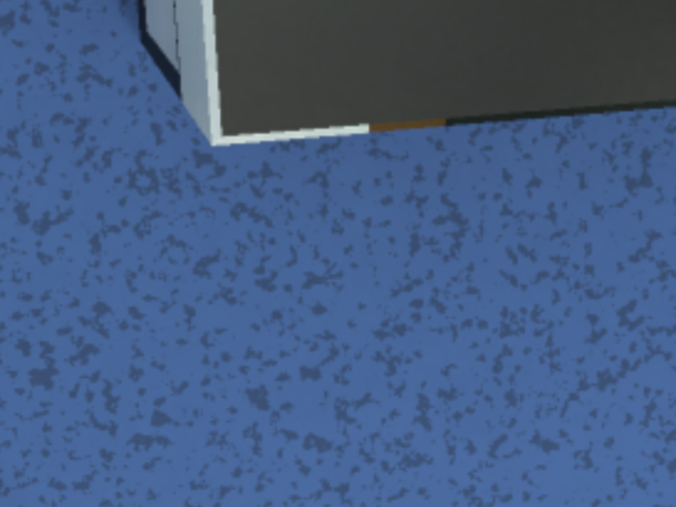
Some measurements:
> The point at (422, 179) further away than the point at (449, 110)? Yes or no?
Yes.
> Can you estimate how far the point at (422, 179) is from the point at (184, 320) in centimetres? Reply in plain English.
Measured in 3D, the distance from the point at (184, 320) to the point at (422, 179) is 3.6 cm.
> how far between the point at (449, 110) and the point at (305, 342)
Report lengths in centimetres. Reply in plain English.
The straight-line distance between the point at (449, 110) and the point at (305, 342) is 10.2 cm.
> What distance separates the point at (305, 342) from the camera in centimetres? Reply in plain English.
The camera is separated from the point at (305, 342) by 27.2 cm.
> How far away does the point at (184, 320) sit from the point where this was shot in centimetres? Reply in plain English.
The camera depth at the point at (184, 320) is 26.9 cm.
